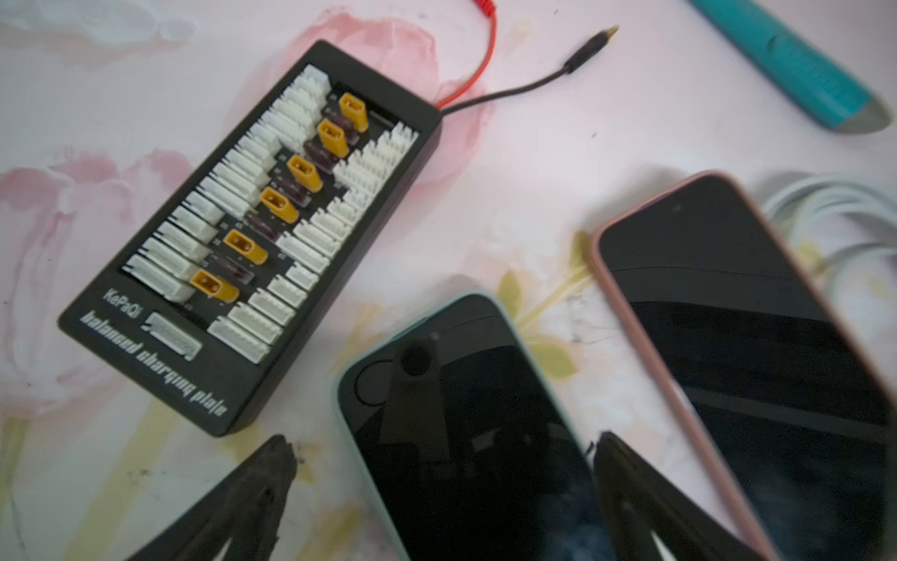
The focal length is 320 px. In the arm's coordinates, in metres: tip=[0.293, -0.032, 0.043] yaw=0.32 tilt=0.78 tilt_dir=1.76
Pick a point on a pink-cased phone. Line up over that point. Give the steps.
Pink-cased phone: pixel (755, 536)
Going straight down, the gripper lands at: (437, 441)
Error right in the picture ≈ 0.124 m
Error up in the picture ≈ -0.035 m
Picture right, in the arm's axes = (cos(yaw), sin(yaw)) = (cos(0.32), sin(0.32)) = (0.949, 0.315)
Picture up, in the arm's axes = (-sin(yaw), cos(yaw)) = (-0.315, 0.949)
Move = error right * picture right + error up * picture up = 0.124 * (0.949, 0.315) + (-0.035) * (-0.315, 0.949) = (0.129, 0.006) m
Goal = tip + move = (0.293, -0.032) + (0.129, 0.006) = (0.422, -0.026) m
Distance to move = sqrt(0.129^2 + 0.006^2) = 0.129 m
Lined up before the move (within 0.02 m)? 0.129 >= 0.02, so no
